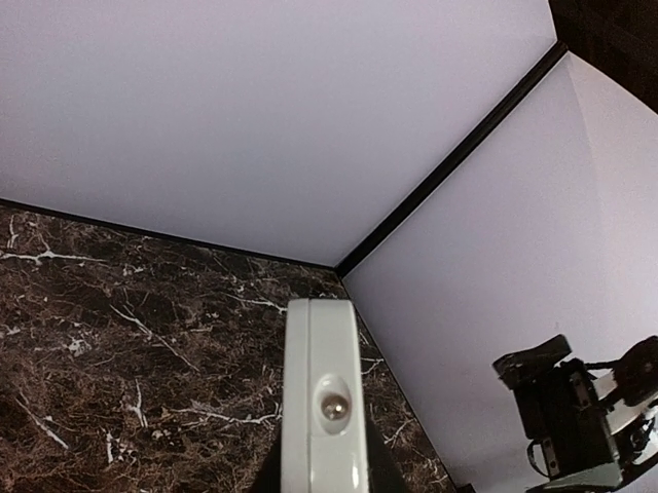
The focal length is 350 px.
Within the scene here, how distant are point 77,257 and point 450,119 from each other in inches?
33.15

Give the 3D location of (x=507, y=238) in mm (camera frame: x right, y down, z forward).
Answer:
(457, -23, 779)

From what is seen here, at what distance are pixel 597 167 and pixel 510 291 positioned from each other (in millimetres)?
371

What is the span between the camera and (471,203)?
0.861m

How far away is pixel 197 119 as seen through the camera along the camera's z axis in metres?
0.531

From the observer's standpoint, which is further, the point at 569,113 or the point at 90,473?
the point at 569,113

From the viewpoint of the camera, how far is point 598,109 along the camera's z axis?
2.078 ft

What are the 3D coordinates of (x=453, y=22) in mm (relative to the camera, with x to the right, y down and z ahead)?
(265, -447, 565)

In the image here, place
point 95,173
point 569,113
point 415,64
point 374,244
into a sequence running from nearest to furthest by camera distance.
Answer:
point 95,173
point 415,64
point 569,113
point 374,244

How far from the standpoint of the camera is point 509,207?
785mm

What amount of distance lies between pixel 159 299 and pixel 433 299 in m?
0.665

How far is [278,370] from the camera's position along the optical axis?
2.011ft

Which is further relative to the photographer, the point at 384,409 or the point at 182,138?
the point at 384,409

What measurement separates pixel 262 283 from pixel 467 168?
611 millimetres

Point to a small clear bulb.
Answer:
[331, 408]

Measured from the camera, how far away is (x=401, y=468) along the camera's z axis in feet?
0.213

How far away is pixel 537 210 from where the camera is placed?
0.735 metres

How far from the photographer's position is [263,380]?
22.64 inches
